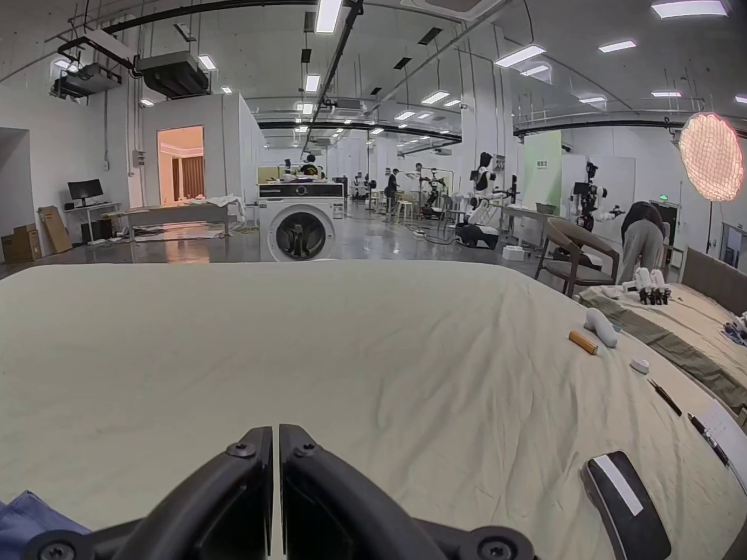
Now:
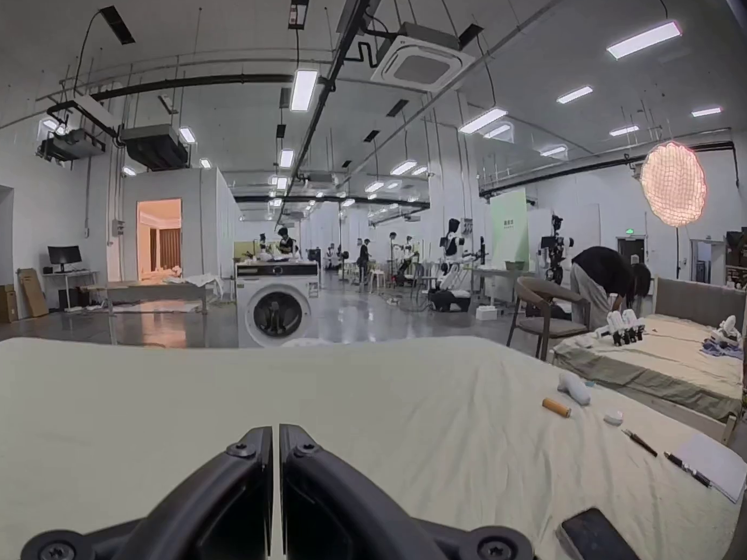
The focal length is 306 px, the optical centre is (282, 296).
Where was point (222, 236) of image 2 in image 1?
[245, 162]
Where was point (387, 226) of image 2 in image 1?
[416, 157]
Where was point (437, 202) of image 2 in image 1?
[469, 136]
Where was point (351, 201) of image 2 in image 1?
[380, 129]
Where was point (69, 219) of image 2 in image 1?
[88, 154]
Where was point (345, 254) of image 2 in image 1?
[372, 183]
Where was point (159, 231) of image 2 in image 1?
[181, 160]
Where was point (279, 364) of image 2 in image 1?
[298, 275]
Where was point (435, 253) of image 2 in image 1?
[465, 187]
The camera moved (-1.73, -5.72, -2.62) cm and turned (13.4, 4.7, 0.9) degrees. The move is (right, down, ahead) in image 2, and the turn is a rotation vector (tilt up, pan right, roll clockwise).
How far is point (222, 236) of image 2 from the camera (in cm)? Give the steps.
Same point in image 1: (245, 162)
Lens distortion: too large to triangulate
Estimated depth: about 727.8 cm
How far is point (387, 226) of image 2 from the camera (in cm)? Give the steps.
Same point in image 1: (416, 157)
Lens distortion: too large to triangulate
Estimated depth: about 803.6 cm
